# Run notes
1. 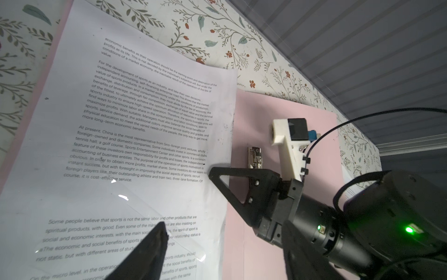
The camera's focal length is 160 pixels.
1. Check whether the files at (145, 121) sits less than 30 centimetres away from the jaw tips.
yes
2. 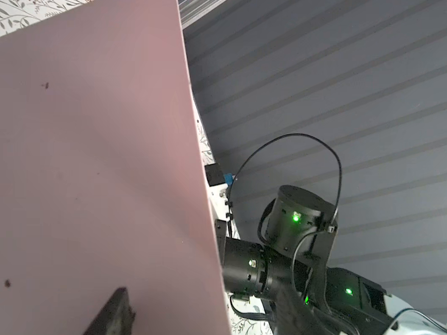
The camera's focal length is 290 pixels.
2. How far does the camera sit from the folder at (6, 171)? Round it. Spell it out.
twelve centimetres
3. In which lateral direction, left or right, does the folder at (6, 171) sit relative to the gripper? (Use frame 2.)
left
